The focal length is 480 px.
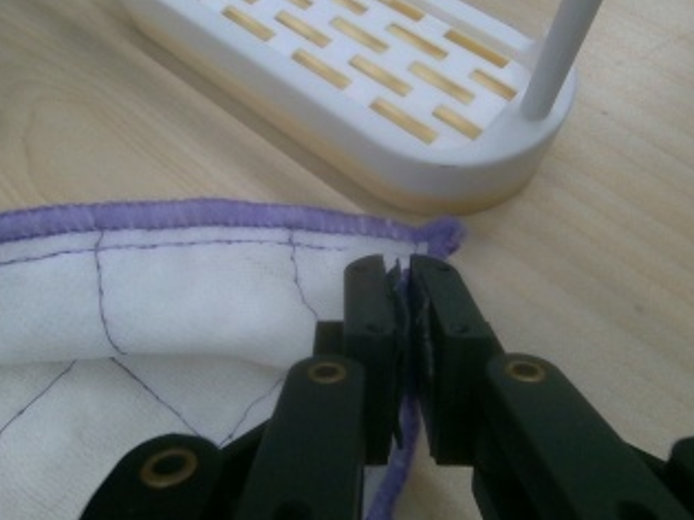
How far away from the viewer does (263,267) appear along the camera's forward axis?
0.111m

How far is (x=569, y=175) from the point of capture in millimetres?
142

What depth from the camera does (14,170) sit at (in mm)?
153

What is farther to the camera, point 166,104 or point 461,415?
point 166,104

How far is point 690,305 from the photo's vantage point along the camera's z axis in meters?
0.125

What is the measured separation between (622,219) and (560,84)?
49 mm

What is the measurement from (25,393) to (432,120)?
121 mm

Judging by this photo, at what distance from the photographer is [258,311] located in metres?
0.103

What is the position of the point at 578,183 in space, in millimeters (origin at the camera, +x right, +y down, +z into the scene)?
(69, -23, 141)

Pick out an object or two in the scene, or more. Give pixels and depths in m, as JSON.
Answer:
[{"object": "rack", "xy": [371, 84], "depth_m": 0.143}, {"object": "cloth", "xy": [51, 318], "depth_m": 0.101}]

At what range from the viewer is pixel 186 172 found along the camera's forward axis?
0.149 metres

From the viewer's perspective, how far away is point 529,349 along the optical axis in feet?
0.403

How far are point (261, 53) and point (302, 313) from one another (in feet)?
0.257

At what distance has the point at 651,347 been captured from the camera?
0.399 feet

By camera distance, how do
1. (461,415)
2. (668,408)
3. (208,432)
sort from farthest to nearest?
(668,408) → (208,432) → (461,415)

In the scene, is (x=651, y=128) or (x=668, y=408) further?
(x=651, y=128)

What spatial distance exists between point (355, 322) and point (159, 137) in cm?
11.0

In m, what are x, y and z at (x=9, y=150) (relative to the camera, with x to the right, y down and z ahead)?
(-0.110, -0.036, 0.156)
